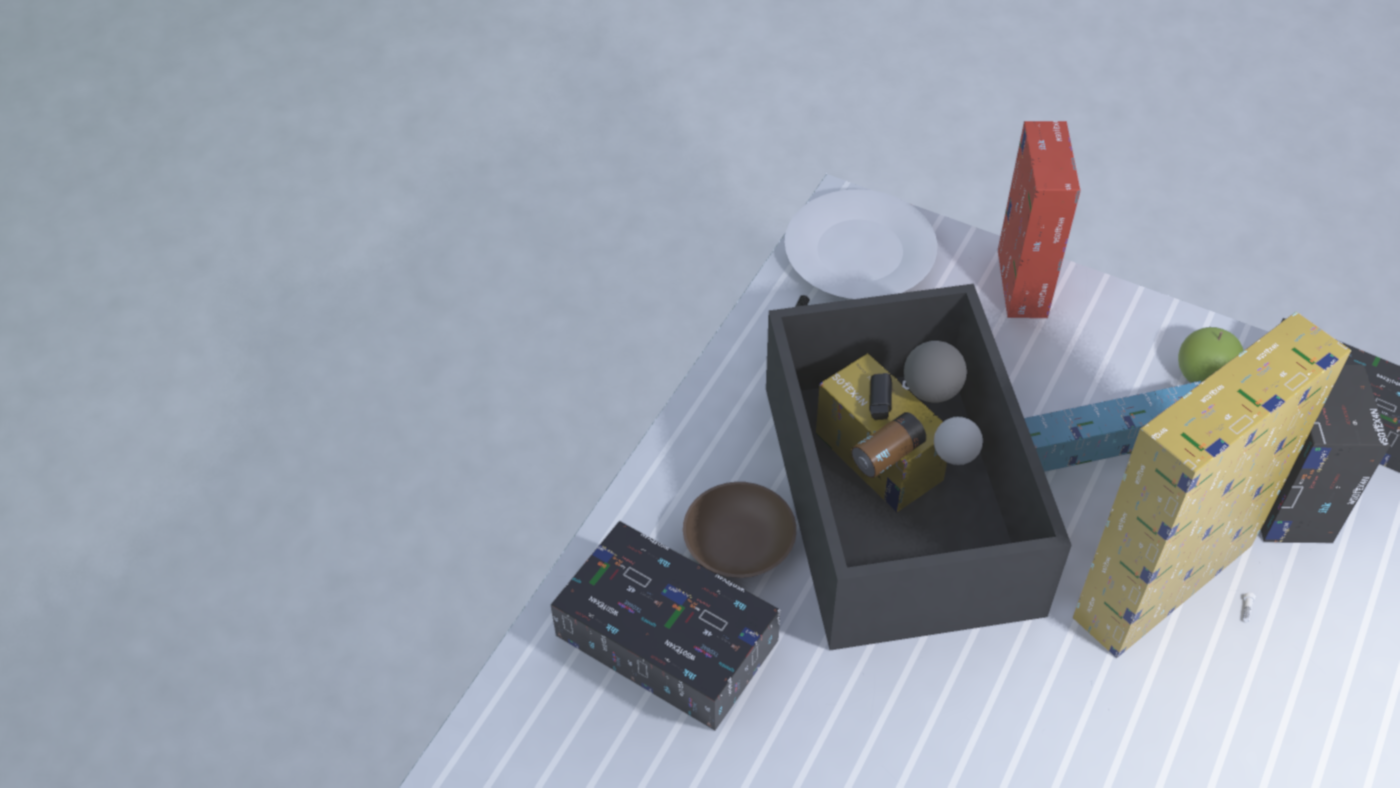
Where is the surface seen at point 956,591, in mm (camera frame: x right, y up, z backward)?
(219, -169, -1299)

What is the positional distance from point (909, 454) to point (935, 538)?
0.306 ft

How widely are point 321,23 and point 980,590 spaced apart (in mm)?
2063

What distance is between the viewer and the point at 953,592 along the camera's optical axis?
1299mm

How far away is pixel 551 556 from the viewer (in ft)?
7.074

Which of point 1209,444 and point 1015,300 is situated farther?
point 1015,300

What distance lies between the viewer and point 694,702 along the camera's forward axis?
128.1cm

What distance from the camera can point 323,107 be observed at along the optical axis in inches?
108.43

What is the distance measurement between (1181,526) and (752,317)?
545 mm

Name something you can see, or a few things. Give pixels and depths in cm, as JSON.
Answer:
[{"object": "box", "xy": [857, 423], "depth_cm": 140.5}]

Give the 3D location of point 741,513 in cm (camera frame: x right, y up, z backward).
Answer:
(3.9, -11.3, -143.1)

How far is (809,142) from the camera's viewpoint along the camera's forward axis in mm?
2682

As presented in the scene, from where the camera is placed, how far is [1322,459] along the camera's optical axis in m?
1.305

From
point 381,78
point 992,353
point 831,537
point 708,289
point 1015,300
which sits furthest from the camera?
point 381,78

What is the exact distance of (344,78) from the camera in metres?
2.803

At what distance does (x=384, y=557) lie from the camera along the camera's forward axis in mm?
2158

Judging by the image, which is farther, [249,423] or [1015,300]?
[249,423]

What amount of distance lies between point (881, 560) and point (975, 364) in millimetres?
211
